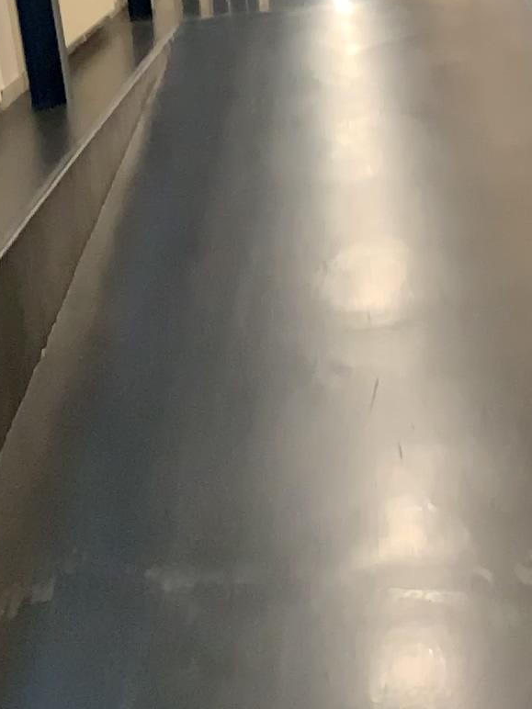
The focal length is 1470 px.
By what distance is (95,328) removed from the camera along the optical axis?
4360mm

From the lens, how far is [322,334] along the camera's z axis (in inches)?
163

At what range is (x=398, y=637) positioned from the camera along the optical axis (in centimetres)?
277

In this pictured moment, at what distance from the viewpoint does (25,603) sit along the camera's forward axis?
3.05 meters

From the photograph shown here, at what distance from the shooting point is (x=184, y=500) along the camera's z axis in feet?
11.1

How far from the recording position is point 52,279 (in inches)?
173

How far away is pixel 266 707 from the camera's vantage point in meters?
2.61

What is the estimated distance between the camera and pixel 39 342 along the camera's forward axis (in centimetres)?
411
